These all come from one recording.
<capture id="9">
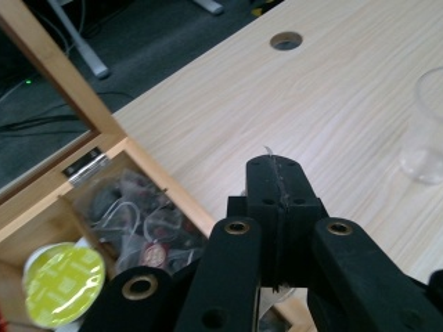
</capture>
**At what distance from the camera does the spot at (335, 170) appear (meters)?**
0.309

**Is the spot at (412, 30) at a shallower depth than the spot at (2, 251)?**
no

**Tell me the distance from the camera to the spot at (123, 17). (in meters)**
2.101

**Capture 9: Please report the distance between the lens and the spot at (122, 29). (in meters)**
2.004

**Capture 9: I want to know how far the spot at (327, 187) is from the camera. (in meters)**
0.300

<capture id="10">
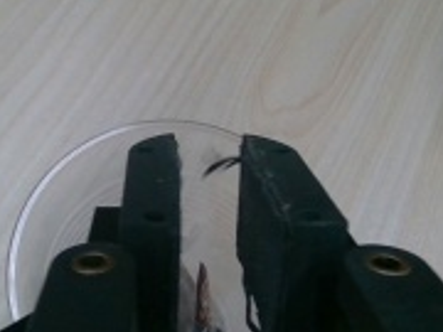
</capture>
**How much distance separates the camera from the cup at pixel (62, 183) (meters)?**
0.223

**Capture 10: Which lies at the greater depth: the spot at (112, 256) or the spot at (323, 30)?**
spot at (323, 30)

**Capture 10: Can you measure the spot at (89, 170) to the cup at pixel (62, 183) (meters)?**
0.013

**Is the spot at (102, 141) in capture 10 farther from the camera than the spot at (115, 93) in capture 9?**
no

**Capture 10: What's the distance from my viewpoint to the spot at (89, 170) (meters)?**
0.227

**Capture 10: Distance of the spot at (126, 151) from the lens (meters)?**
0.233

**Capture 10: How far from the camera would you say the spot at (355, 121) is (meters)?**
0.256

